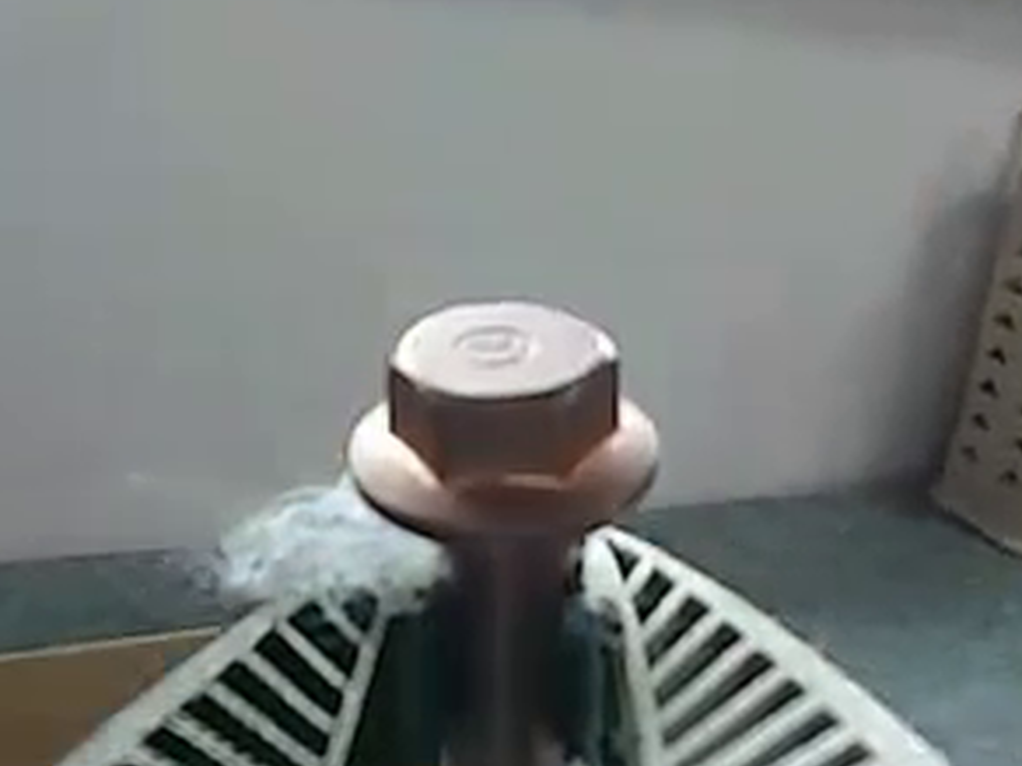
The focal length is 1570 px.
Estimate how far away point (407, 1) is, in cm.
52.4
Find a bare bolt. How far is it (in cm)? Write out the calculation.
Position in the image: (498, 389)
Edges: (390, 393), (617, 393)
Size in the image = 617 - 390 = 227 px
Real size ~ 1.6 cm
Distance = focal length * real size / size in the image = 1570 * 1.6 / 227 = 11.1 cm
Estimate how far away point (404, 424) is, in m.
0.115
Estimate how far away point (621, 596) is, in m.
0.119
